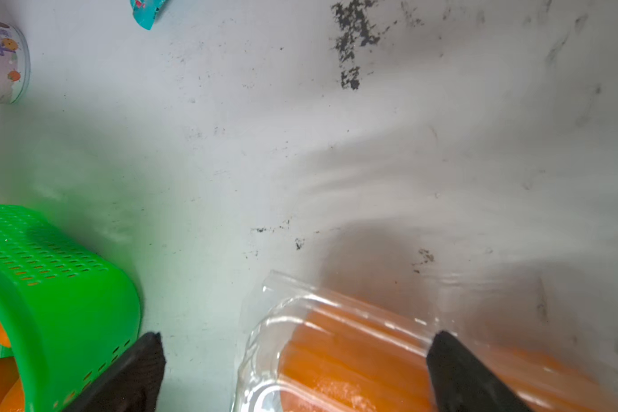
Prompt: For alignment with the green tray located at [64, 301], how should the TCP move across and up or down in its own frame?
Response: Go 15.2 cm left and 6.7 cm down.

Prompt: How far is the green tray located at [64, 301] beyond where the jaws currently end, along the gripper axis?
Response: About 7.6 cm along the axis.

